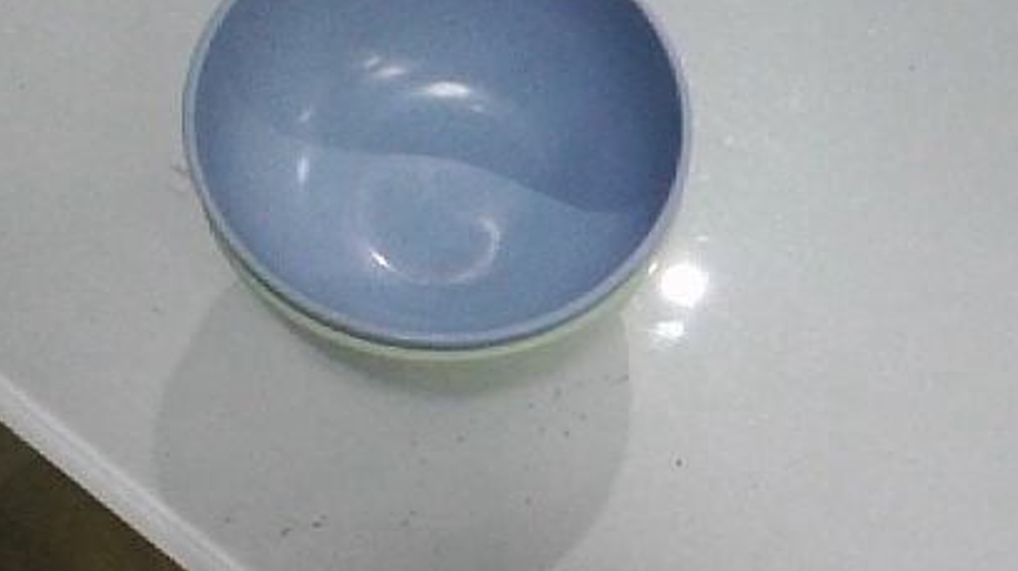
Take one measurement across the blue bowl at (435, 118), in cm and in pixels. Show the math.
Real size ~ 13.3 cm
Edge pixels: (185, 129), (684, 129)
Size in pixels = 684 - 185 = 499 px
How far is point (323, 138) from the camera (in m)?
0.37
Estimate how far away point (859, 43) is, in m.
0.45
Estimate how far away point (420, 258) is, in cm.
37.6
